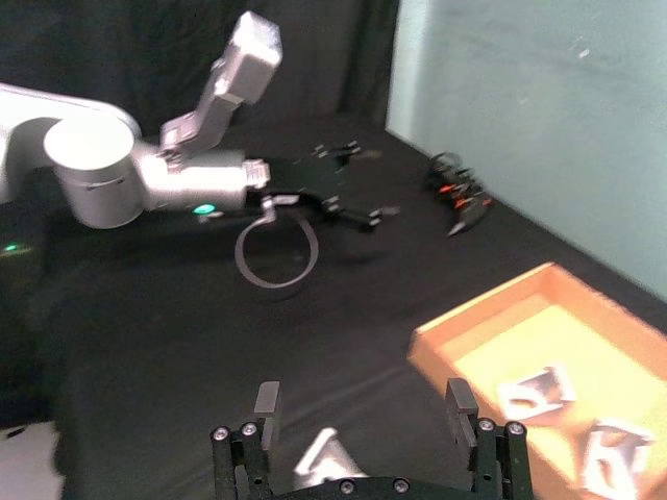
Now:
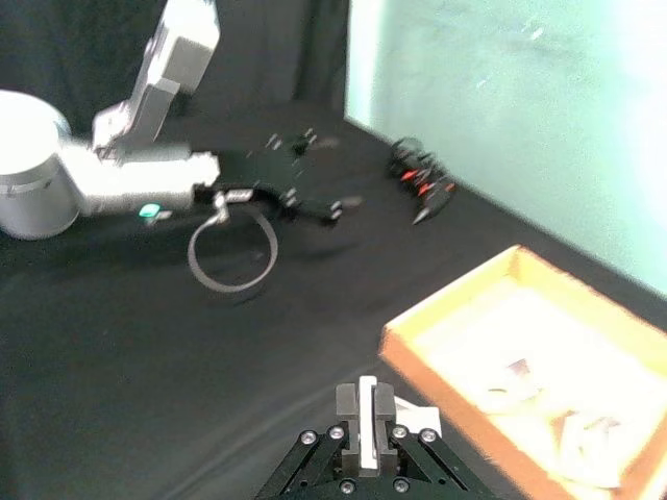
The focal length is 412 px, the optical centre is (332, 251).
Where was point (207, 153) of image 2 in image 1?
[260, 160]
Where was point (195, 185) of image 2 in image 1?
[247, 188]
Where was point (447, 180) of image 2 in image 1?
[485, 195]
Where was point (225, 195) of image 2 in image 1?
[273, 199]
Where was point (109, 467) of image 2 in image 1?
[158, 437]
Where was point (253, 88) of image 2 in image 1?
[299, 98]
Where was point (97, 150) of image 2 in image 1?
[164, 154]
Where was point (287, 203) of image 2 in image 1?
[329, 209]
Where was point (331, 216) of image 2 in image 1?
[370, 223]
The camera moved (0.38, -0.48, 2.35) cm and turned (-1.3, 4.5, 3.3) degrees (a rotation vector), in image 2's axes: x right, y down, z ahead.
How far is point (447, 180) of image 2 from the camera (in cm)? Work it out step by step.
Same point in image 1: (485, 195)
Lens distortion: small
With the camera's turn undone = (485, 195) rotated by (1.3, -4.5, -3.3) degrees = (446, 179)
Shift in x = 446 - 447 = -1 px, too small to triangulate
Depth ≈ 57.7 cm
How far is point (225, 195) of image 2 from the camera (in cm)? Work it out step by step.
Same point in image 1: (273, 199)
Lens distortion: small
With the camera's turn undone = (273, 199) rotated by (1.3, -4.5, -3.3) degrees = (236, 193)
Shift in x = 236 - 225 = 11 px
Pixels from centre = 236 - 332 = -96 px
Depth = (focal length · move right - pixels from centre · move ahead) / shift = (412 · 0.38 - (-96) · 2.35) / 11 = (156.56 - (-225.6)) / 11 = 382.16 / 11 = 34.7 cm
